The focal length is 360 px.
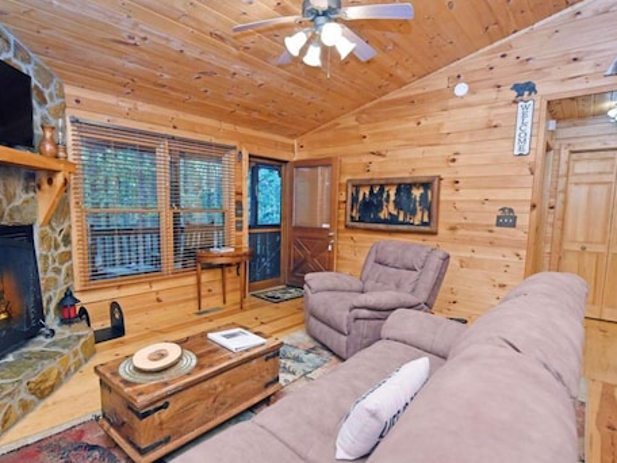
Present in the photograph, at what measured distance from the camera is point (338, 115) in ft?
16.3

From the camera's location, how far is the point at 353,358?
2002 mm

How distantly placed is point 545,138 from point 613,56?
788 millimetres

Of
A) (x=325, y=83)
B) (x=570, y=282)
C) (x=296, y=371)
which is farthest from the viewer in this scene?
(x=325, y=83)

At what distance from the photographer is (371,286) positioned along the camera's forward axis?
365cm

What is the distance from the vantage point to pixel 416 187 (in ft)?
14.3

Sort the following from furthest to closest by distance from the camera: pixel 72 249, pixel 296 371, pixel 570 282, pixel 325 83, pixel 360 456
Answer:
pixel 325 83, pixel 72 249, pixel 296 371, pixel 570 282, pixel 360 456

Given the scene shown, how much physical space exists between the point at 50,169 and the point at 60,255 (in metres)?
0.84

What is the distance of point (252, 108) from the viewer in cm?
429

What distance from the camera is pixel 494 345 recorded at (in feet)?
3.58

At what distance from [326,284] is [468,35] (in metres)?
2.74

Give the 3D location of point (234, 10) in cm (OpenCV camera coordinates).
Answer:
(-56, -162, 270)

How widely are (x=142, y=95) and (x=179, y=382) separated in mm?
2968

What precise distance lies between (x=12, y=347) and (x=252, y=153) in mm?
3416

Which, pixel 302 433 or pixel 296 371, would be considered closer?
pixel 302 433

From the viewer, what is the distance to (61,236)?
3061 millimetres

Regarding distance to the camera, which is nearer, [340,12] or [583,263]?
[340,12]

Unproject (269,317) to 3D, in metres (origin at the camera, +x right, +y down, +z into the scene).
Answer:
(-0.46, 1.01, 4.11)

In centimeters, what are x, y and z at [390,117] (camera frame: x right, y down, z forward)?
(98, -139, 458)

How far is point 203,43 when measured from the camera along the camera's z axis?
9.83 feet

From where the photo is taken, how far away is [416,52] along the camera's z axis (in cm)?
376

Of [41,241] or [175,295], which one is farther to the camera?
[175,295]

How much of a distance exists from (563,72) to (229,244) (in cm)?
390
